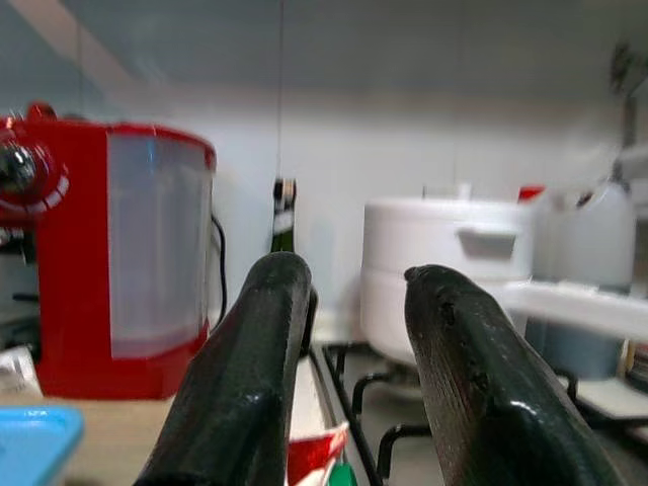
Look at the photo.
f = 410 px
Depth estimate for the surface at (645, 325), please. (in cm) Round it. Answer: Around 33cm
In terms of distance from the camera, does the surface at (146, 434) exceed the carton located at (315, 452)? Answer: Yes
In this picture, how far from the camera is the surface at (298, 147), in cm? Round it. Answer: Around 65cm
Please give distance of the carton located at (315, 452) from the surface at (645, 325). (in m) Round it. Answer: Around 0.29m
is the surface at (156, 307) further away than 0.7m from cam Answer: No
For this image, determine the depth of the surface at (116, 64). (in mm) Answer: Around 606mm
